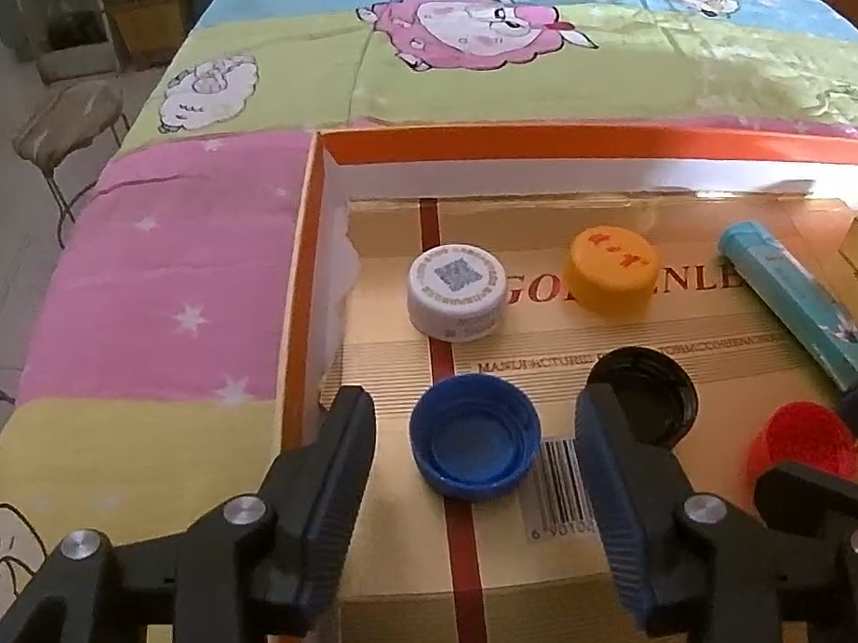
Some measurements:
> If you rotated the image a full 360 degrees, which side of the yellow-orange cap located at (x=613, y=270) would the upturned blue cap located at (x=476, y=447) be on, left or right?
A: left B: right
A: left
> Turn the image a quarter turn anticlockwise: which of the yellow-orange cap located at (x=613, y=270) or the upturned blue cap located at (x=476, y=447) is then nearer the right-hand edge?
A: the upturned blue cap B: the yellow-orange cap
A: the upturned blue cap
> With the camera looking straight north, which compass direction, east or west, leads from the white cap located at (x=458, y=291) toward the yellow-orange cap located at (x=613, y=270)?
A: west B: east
B: east
